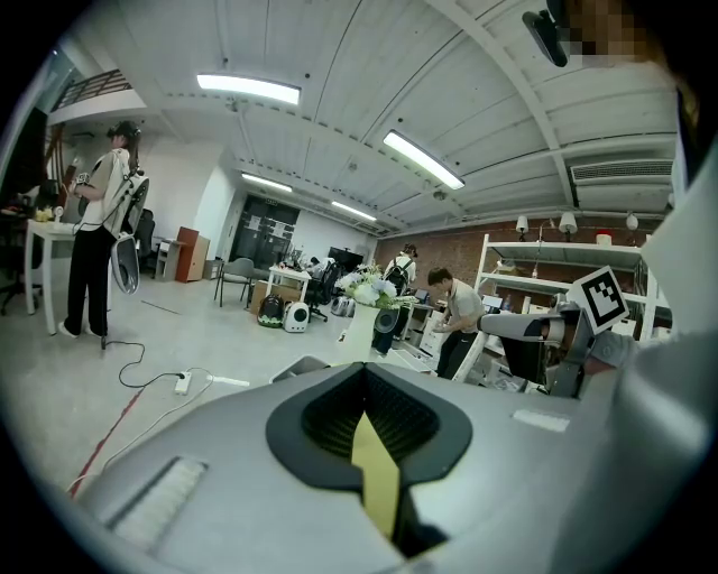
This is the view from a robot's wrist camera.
For this image, determine the depth of the surface at column 410, row 345. (Unit: meters) Roughly is fine. 2.8
Tell me the distance from the viewpoint to the surface at column 421, row 331. (Unit: meters) Roughly is fine. 3.1
Let me check the distance from the surface at column 514, row 276 to the surface at column 336, row 238. (Unit: meters) Roughly is fine. 4.3
The surface at column 514, row 276 is how far from the camera? (Unit: meters) Roughly is fine. 1.7
If I'm looking through this camera, how far away is the surface at column 506, row 192? (Unit: meters) Roughly is fine. 2.0
Estimate how far the surface at column 421, row 331 lies from the surface at column 506, row 192 in the physical scene. (Unit: meters) Roughly is fine. 2.8
What depth does the camera see the surface at column 467, row 185 at? (Unit: meters) Roughly is fine. 2.3
the depth at the surface at column 336, row 238? (Unit: meters) Roughly is fine. 4.8
